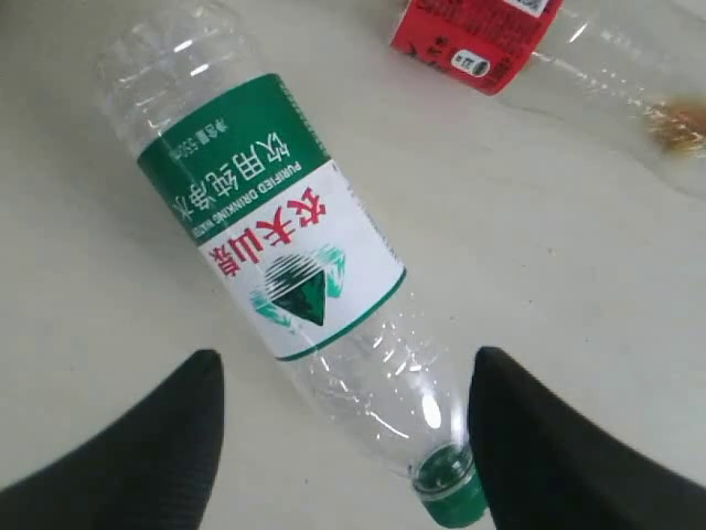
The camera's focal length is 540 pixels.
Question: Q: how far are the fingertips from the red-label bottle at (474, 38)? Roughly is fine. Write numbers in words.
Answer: One hundred twenty-five millimetres

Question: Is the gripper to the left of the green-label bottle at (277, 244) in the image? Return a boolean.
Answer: False

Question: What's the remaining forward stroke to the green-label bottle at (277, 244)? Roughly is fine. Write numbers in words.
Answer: Sixty-nine millimetres

